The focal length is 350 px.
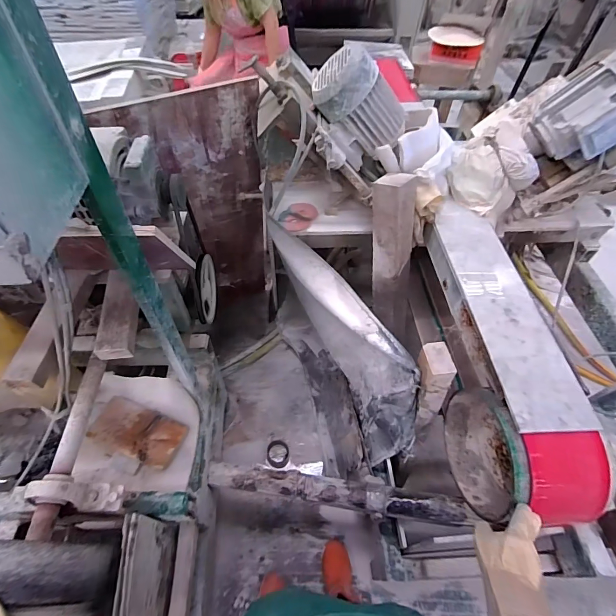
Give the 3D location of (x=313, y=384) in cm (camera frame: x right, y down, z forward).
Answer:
(1.8, 32.1, 145.9)

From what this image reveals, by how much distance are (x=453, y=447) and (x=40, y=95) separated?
3.205 feet

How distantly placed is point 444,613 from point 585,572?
483mm

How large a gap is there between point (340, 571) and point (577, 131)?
1.327 m

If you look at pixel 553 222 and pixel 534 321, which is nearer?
pixel 534 321

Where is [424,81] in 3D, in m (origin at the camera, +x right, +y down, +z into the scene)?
(0.630, -1.239, 2.005)

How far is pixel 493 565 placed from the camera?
498mm

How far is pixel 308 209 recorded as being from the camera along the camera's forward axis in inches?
41.44

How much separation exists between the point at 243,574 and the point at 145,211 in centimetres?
106.8

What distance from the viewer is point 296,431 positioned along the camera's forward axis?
4.381ft

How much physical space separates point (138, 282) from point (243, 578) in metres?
0.986

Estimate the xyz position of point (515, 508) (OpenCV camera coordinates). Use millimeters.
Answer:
(358, 350, 624)

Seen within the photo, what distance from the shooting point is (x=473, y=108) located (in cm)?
196.3

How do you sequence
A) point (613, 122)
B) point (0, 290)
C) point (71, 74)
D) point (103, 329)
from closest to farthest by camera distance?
point (103, 329), point (613, 122), point (0, 290), point (71, 74)

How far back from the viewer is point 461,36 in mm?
1800

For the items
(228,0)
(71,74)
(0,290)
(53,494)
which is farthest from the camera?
(228,0)

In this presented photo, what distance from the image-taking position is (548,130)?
925mm

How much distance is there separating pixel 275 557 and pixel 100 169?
115.2 centimetres

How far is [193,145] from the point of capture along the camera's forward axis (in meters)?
1.006

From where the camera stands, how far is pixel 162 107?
88.5 centimetres

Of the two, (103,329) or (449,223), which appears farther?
(449,223)

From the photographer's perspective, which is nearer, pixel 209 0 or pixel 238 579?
pixel 238 579

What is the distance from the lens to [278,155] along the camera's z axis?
3.504 feet
